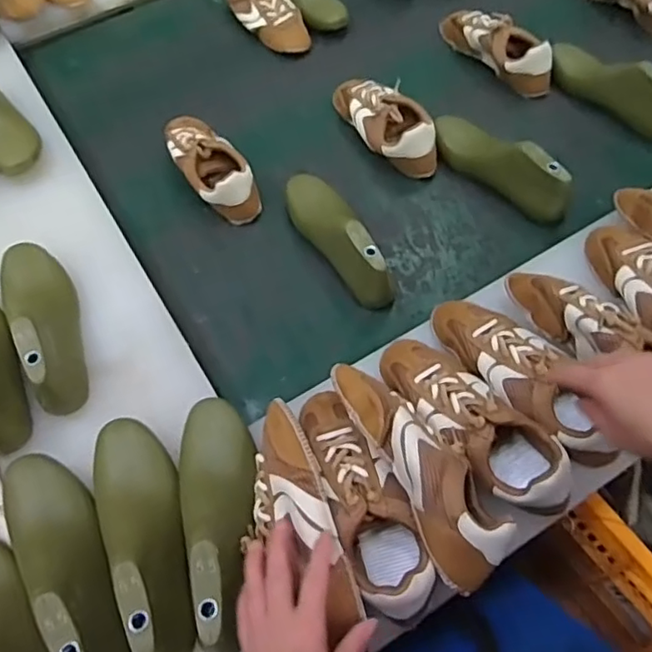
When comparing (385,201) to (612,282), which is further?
(385,201)

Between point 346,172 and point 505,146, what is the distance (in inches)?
8.84

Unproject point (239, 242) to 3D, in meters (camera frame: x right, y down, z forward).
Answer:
(-0.118, -0.113, 0.794)

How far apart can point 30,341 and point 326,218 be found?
35.8cm

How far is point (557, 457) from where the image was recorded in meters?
0.53

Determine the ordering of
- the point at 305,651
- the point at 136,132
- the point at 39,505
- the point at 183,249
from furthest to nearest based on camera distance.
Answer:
the point at 136,132 > the point at 183,249 > the point at 39,505 > the point at 305,651

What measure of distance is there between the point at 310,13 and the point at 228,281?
545 millimetres

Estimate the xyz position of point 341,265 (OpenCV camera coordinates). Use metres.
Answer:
(0.019, -0.075, 0.724)

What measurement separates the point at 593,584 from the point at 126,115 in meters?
0.98

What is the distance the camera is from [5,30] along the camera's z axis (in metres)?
0.97

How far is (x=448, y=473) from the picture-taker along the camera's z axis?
0.49 metres

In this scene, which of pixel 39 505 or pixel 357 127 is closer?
pixel 39 505

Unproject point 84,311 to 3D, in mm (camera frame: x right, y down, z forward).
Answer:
(-288, -18, 695)

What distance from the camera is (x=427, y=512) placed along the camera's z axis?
495 millimetres

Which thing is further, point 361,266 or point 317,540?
point 361,266

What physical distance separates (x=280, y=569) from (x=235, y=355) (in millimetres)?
309

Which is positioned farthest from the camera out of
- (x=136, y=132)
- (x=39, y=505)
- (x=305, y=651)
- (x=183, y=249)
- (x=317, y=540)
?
(x=136, y=132)

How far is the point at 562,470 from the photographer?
515mm

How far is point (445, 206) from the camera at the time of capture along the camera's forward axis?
2.679 ft

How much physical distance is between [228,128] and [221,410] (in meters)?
0.52

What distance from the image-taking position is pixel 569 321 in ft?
1.95

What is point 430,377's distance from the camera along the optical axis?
58.9 cm

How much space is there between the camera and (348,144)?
892 mm
